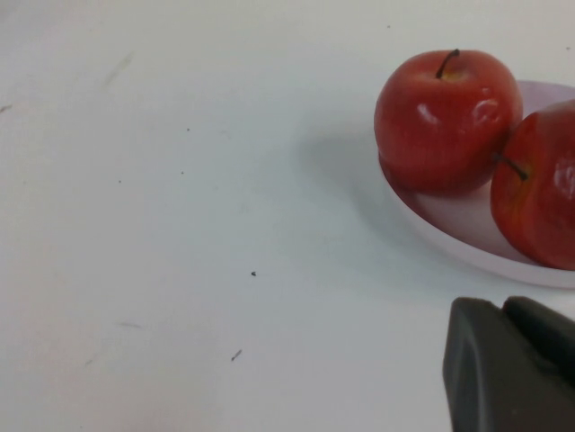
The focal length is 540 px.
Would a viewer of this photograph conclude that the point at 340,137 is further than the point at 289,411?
Yes

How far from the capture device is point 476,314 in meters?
0.102

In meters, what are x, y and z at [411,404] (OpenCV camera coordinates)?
(0.054, 0.075, 0.233)

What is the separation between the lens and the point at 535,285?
280 mm

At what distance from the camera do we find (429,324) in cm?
26.4

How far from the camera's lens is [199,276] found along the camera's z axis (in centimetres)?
29.4

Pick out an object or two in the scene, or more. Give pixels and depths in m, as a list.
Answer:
- pink plate (459, 230): 0.305 m

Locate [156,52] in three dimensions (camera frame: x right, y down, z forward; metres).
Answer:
(-0.117, -0.161, 0.503)

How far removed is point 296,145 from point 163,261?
134mm

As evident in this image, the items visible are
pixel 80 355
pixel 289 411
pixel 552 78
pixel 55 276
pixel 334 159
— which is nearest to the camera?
pixel 289 411

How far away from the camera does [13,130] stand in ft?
1.365

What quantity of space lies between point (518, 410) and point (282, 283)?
0.221 meters

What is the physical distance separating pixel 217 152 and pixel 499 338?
31.0 cm

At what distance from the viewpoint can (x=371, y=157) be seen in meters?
0.369

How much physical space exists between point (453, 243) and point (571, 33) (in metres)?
0.327

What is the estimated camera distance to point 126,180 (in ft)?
1.190

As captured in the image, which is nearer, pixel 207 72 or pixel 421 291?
pixel 421 291

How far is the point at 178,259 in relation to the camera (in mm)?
305
